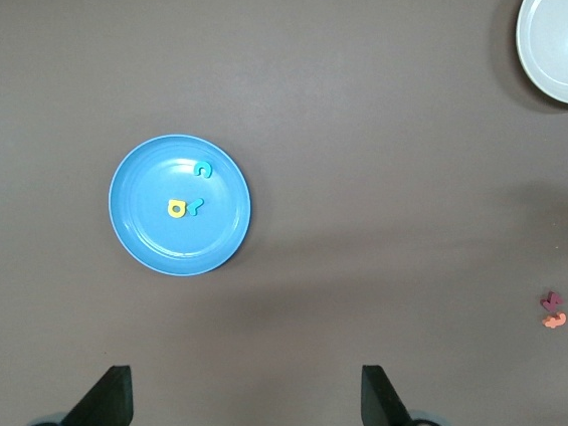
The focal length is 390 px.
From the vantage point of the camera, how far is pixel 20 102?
538mm

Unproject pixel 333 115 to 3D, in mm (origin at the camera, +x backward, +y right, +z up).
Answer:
(-541, 67, 134)

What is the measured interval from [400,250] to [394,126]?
17.7cm

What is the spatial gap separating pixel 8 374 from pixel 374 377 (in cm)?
69.0

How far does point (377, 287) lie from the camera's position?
575mm

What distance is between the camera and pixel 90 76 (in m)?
0.533

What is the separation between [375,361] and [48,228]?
53.0 centimetres

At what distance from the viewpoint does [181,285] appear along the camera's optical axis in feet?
1.887

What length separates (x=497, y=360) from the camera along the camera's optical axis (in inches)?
23.31

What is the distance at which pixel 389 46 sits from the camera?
52.9 centimetres

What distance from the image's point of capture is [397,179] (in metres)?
0.554

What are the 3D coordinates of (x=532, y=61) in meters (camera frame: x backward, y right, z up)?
(-0.525, 0.326, 0.199)

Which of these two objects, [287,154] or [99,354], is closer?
[287,154]

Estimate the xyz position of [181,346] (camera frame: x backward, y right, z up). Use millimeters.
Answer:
(-589, -158, -206)

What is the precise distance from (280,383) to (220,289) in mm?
177

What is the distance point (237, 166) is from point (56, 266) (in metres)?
0.314

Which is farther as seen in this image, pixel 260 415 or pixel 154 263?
pixel 260 415

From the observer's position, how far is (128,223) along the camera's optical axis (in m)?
0.550

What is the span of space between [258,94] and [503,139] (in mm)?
342

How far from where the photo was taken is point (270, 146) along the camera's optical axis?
54.7 centimetres

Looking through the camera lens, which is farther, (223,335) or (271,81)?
(223,335)
